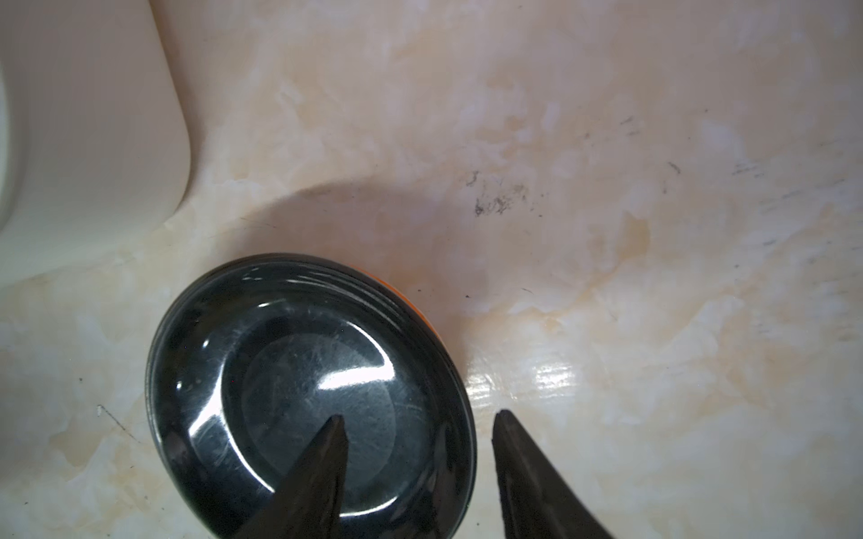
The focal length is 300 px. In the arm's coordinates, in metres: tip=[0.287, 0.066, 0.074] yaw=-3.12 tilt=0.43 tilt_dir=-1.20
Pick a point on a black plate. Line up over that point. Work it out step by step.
Black plate: at (286, 343)
Where the gripper would land: (430, 384)
Error right in the picture ≈ -0.068 m
Error up in the picture ≈ 0.010 m
Picture right, in the arm's axes = (cos(yaw), sin(yaw)) = (cos(-3.12), sin(-3.12)) = (-1.000, -0.022)
Picture up, in the arm's axes = (-sin(yaw), cos(yaw)) = (0.022, -1.000)
Move = error right * picture right + error up * picture up = -0.068 * (-1.000, -0.022) + 0.010 * (0.022, -1.000) = (0.068, -0.009) m
Target = tip + move = (0.287, 0.066) + (0.068, -0.009) = (0.355, 0.057) m
Distance to move = sqrt(0.068^2 + (-0.009)^2) = 0.069 m
Lined up before the move (within 0.02 m)? 0.069 >= 0.02, so no
